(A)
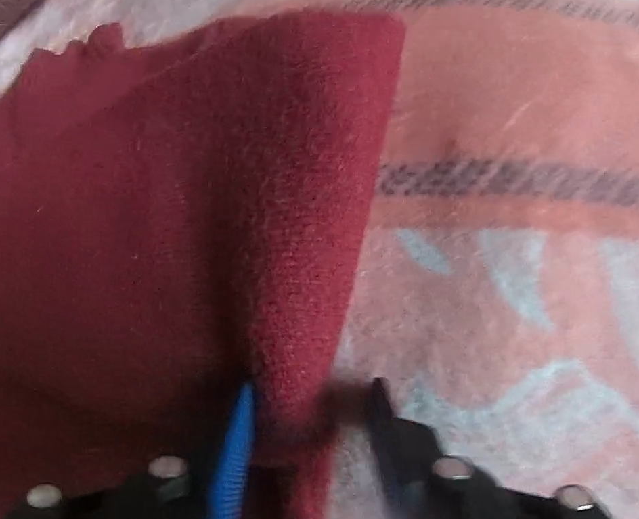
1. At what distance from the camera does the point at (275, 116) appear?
14 cm.
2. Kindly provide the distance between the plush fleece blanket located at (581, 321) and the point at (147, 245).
16 cm.
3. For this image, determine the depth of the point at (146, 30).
25 cm.
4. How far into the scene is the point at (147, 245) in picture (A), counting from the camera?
16 cm.
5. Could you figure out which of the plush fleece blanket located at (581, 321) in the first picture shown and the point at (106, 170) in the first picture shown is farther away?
The point at (106, 170) in the first picture shown.
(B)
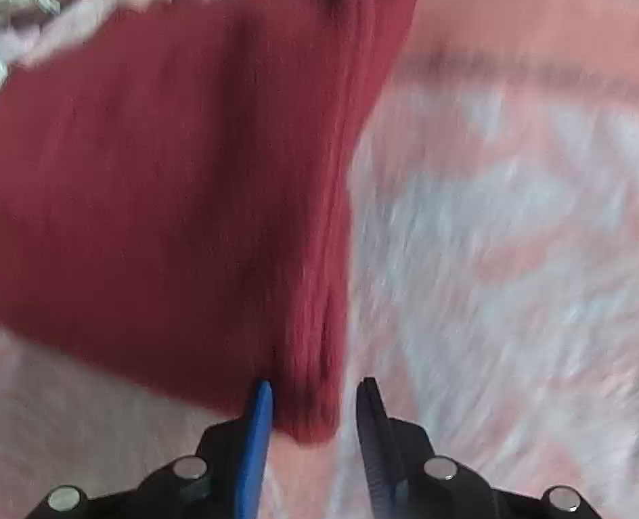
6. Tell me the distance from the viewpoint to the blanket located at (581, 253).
14 cm.
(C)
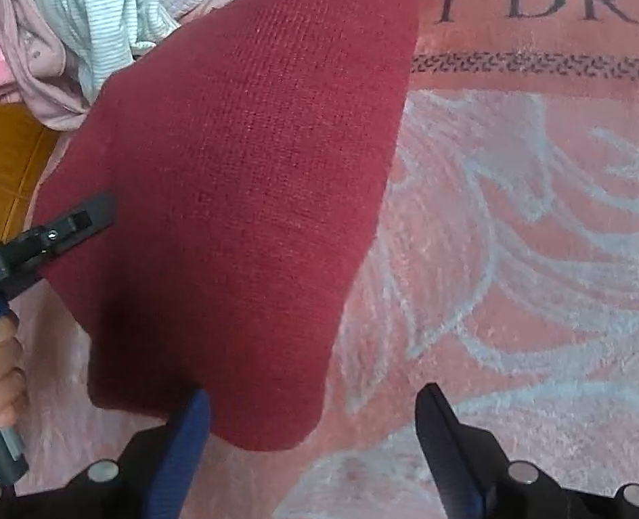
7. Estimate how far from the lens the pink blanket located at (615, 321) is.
12 cm.
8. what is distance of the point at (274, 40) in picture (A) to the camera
15 cm.
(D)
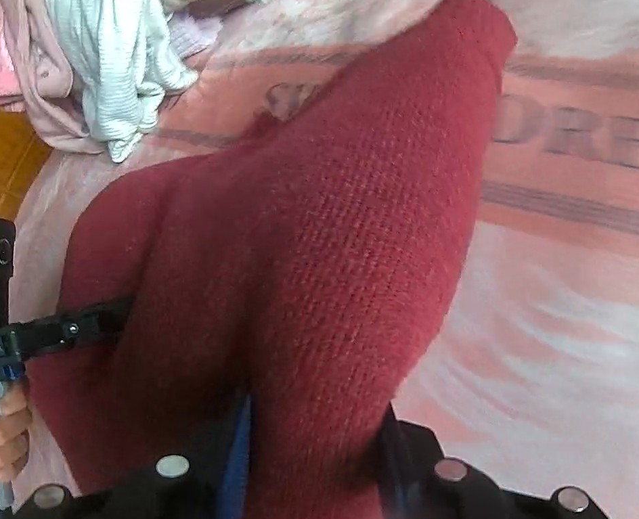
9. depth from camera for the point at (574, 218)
17 cm.
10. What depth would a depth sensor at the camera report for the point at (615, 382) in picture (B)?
12 cm.
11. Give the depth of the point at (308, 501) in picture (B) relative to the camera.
14 cm.
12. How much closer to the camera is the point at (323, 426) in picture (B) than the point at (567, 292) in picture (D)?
2 cm.
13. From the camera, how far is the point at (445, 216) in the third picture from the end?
16 cm.
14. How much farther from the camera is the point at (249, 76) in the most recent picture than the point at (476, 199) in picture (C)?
21 cm.
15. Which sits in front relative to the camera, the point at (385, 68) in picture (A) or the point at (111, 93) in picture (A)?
The point at (385, 68) in picture (A).
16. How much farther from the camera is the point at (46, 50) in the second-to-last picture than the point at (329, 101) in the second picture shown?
26 cm.
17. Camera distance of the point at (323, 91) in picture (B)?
19 cm.
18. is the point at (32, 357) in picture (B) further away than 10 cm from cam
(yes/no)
Yes.
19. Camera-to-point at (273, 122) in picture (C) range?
16 cm.
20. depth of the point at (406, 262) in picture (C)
18 cm.
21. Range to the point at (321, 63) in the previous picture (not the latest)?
16 cm.
